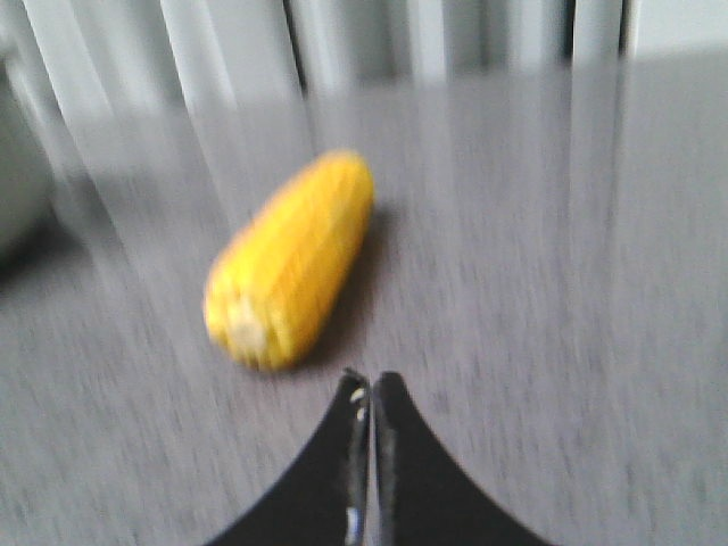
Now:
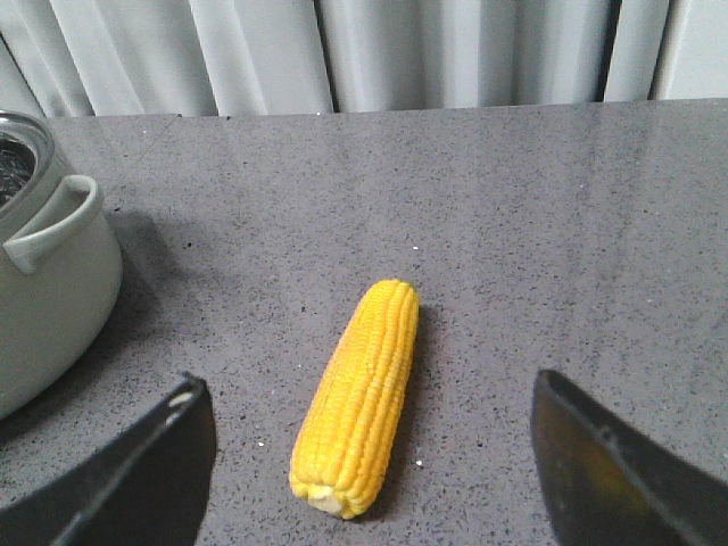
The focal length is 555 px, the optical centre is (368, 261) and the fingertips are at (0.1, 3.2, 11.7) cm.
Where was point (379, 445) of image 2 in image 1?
[317, 275]
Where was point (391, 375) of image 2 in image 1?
[336, 219]
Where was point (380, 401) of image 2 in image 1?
[321, 236]
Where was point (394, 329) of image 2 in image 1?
[343, 188]
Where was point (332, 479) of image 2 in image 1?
[253, 290]
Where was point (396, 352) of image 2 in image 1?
[343, 201]
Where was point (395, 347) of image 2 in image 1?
[342, 197]
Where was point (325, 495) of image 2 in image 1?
[246, 322]
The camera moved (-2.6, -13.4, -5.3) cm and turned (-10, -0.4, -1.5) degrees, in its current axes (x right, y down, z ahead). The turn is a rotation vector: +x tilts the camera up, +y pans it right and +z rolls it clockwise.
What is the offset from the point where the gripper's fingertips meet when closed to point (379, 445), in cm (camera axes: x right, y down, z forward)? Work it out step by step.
Same point in image 1: (317, 275)
Lens distortion: small
Without the rotation = (317, 275) rotated by (10, 0.4, 1.5) degrees = (321, 176)
Parallax in y = 176 - 445 = -269 px
Pixels from centre = 176 - 261 = -85 px
Depth = (focal length × move down - pixels from centre × move ahead) / parallax = (555 × (-13.4) - (-85) × (-5.3)) / (-269) = (-7437 - 450.5) / (-269) = -7887.5 / (-269) = 29.3 cm
Right of the camera = (x - centre x) × depth / focal length = (379 - 368) × 29.3 / 555 = 0.6 cm
Down from the camera = (y - centre y) × depth / focal length = (445 - 261) × 29.3 / 555 = 9.7 cm
Offset = (right, down, depth) - fingertips = (0.6, 9.7, 29.3) - (0.1, 3.2, 11.7) = (0.5, 6.5, 17.6) cm
If I closed now, would that point be between the fingertips? no
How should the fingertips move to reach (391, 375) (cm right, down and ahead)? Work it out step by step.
Same point in image 1: (336, 219)
Lens distortion: small
Without the rotation = (336, 219) rotated by (10, 0.4, 1.5) degrees = (341, 118)
Parallax in y = 118 - 375 = -257 px
Pixels from centre = 118 - 261 = -143 px
Depth = (focal length × move down - pixels from centre × move ahead) / parallax = (555 × (-13.4) - (-143) × (-5.3)) / (-257) = (-7437 - 757.9) / (-257) = -8194.9 / (-257) = 31.9 cm
Right of the camera = (x - centre x) × depth / focal length = (391 - 368) × 31.9 / 555 = 1.3 cm
Down from the camera = (y - centre y) × depth / focal length = (375 - 261) × 31.9 / 555 = 6.6 cm
Offset = (right, down, depth) - fingertips = (1.3, 6.6, 31.9) - (0.1, 3.2, 11.7) = (1.2, 3.4, 20.2) cm
If I closed now, would that point be between the fingertips? no
